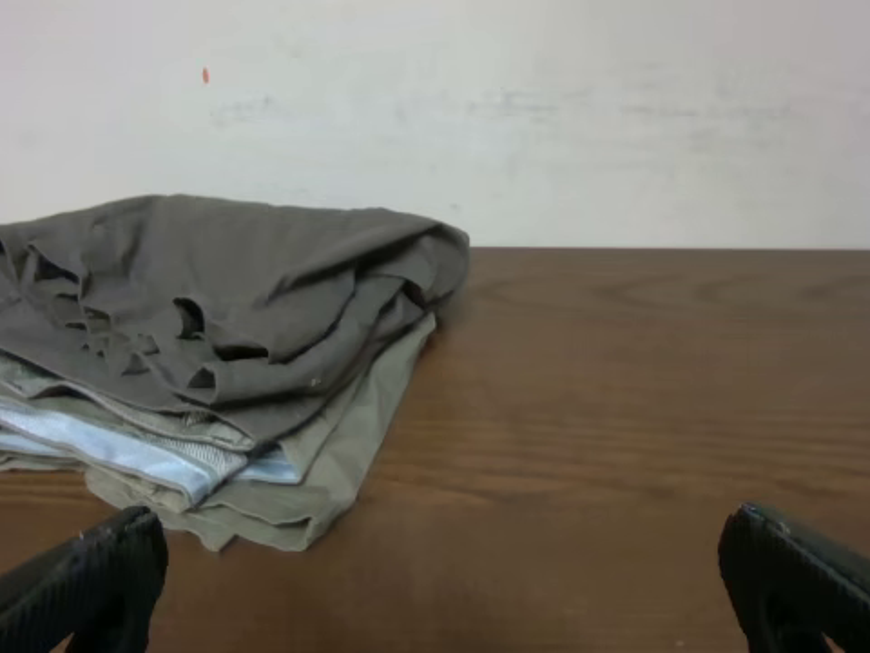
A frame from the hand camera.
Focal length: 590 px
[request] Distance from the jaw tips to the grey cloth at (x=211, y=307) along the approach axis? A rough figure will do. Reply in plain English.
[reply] Looking down the gripper's axis, the fingertips are behind the grey cloth at (x=211, y=307) by 21 cm.
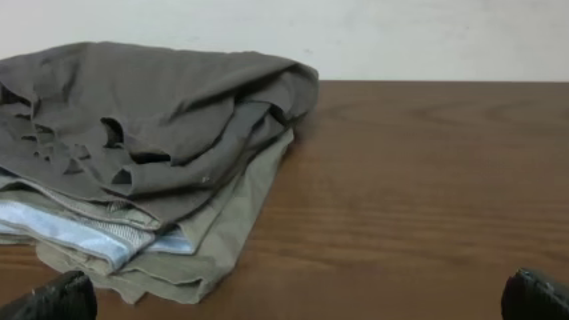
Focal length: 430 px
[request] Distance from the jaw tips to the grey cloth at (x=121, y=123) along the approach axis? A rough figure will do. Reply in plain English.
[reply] Looking down the gripper's axis, the fingertips are behind the grey cloth at (x=121, y=123) by 21 cm.
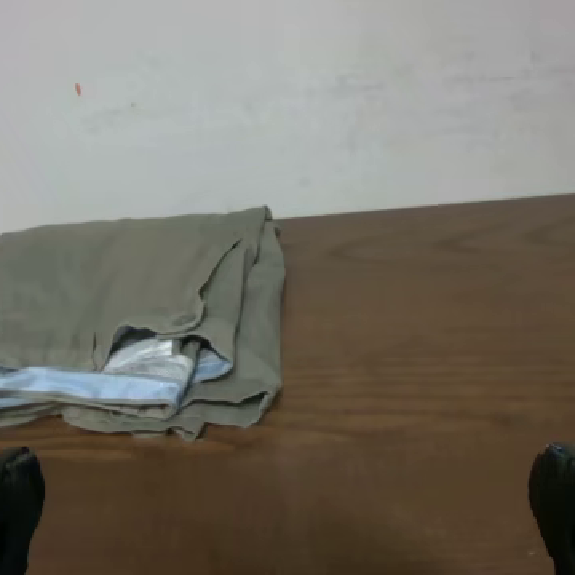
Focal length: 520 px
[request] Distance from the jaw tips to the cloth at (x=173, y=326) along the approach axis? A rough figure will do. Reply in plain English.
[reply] Looking down the gripper's axis, the fingertips are behind the cloth by 24 cm.
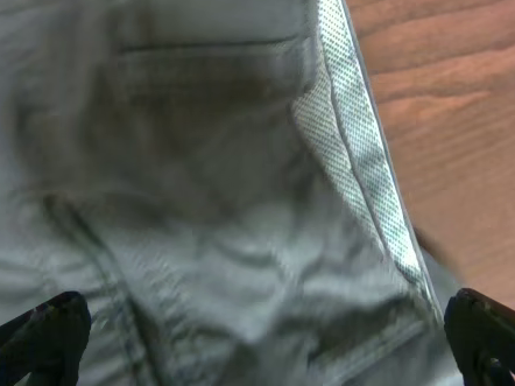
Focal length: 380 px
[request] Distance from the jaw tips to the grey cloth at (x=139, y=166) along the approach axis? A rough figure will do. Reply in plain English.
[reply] Looking down the gripper's axis, the fingertips are behind the grey cloth by 9 cm.
